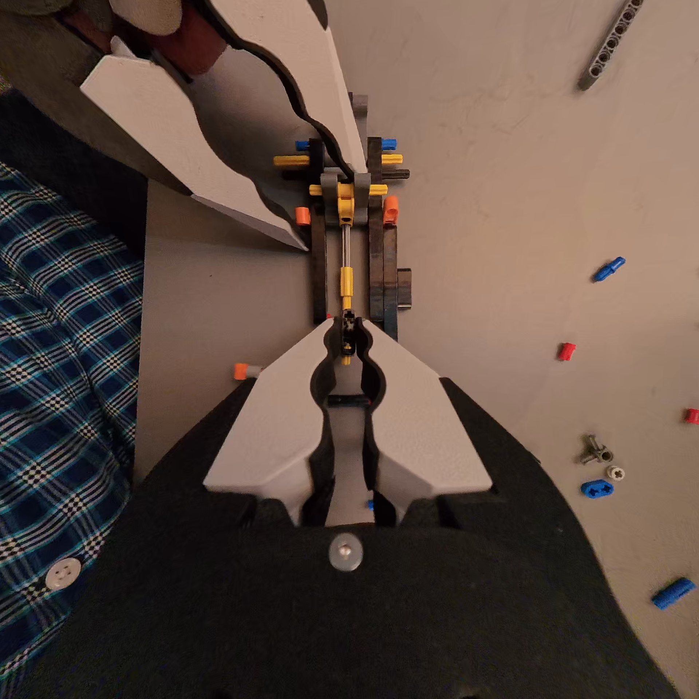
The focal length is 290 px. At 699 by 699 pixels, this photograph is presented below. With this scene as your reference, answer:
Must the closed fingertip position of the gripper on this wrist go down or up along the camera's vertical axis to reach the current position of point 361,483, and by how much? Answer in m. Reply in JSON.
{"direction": "down", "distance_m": 0.096}

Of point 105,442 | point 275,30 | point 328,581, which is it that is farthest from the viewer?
point 105,442

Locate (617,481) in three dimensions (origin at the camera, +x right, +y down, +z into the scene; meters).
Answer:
(0.157, 0.077, 0.171)

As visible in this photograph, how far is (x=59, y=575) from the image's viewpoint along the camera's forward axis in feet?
0.387

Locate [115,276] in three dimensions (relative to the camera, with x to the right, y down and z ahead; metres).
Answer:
(-0.153, -0.048, 0.191)

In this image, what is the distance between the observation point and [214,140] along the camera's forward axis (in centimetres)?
17.5

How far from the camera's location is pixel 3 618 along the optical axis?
103 millimetres

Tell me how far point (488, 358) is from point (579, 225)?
91 millimetres

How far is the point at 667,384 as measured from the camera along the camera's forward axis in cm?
16.9

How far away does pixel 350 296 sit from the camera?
0.168 meters

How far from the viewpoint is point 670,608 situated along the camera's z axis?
17.2 cm

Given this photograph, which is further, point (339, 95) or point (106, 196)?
point (106, 196)

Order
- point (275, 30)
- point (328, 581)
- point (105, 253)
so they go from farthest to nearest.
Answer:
point (105, 253) > point (275, 30) > point (328, 581)

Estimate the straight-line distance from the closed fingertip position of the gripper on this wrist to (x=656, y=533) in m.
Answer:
0.217

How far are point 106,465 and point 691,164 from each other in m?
0.353

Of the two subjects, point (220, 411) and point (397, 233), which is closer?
point (220, 411)

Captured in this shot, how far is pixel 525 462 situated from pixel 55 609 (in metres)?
0.178

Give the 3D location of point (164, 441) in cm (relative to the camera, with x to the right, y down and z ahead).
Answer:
(-11.5, 5.7, 18.1)

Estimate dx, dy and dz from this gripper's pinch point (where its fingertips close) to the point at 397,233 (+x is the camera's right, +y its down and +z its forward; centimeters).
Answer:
(2.8, -5.3, 2.0)

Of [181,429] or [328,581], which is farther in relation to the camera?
[181,429]

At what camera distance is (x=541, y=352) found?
0.562ft

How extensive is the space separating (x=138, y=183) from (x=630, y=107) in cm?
30.6

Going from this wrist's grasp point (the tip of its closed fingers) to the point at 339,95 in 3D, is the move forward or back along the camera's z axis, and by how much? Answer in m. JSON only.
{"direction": "back", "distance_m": 0.034}

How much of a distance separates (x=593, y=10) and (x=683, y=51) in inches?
2.15

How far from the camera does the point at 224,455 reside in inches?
2.72

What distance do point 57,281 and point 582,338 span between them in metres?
0.309

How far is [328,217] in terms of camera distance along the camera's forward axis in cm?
16.4
